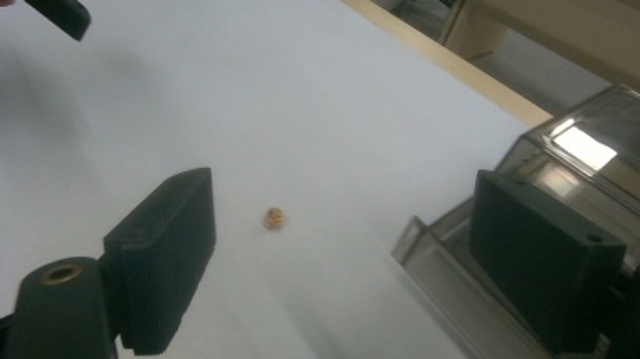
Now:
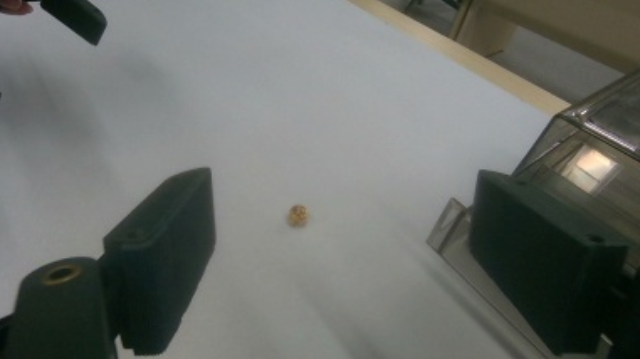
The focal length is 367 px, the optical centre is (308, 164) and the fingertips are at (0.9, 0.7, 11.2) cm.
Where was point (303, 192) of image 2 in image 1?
[280, 195]
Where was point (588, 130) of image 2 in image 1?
[550, 152]
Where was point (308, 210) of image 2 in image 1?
[284, 213]
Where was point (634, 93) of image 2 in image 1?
[598, 114]
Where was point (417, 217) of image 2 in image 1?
[390, 225]
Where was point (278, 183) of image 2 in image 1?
[256, 185]
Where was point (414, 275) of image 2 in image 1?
[384, 282]
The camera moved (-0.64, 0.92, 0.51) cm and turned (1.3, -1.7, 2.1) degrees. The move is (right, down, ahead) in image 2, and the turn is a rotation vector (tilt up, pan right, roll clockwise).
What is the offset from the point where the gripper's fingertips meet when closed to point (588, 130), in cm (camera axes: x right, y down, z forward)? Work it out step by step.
Match in image 1: (550, 152)
Lens distortion: small
With the camera's turn undone = (550, 152) rotated by (-1.3, 1.7, -2.1) degrees = (565, 151)
Parallax in x = 565 - 588 = -23 px
Pixels from centre = 565 - 308 = 257 px
Depth = (focal length * move right - pixels from centre * move ahead) / parallax = (367 * (-0.64) - 257 * 0.51) / (-23) = (-234.88 - 131.07) / (-23) = -365.95 / (-23) = 15.9 cm
Right of the camera: about 12.3 cm
Down from the camera: about -1.5 cm
From the fingertips = (right, down, depth) - fingertips = (12.3, -1.5, 15.9) - (0.9, 0.7, 11.2) = (11.4, -2.2, 4.7) cm
Is that point where the fingertips would close? no
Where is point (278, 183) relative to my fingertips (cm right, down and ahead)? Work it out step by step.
Match in image 1: (256, 185)
Lens distortion: small
With the camera's turn undone = (256, 185) rotated by (-1.3, 1.7, -2.1) degrees = (268, 195)
Parallax in y = 195 - 183 = 12 px
Pixels from centre = 195 - 164 = 31 px
Depth = (focal length * move down - pixels from centre * move ahead) / parallax = (367 * 0.92 - 31 * 0.51) / 12 = (337.64 - 15.81) / 12 = 321.83 / 12 = 26.8 cm
Right of the camera = (x - centre x) * depth / focal length = (278 - 308) * 26.8 / 367 = -2.2 cm
Down from the camera = (y - centre y) * depth / focal length = (183 - 164) * 26.8 / 367 = 1.4 cm
From the fingertips = (right, down, depth) - fingertips = (-2.2, 1.4, 26.8) - (0.9, 0.7, 11.2) = (-3.1, 0.7, 15.6) cm
Is that point where the fingertips would close? no
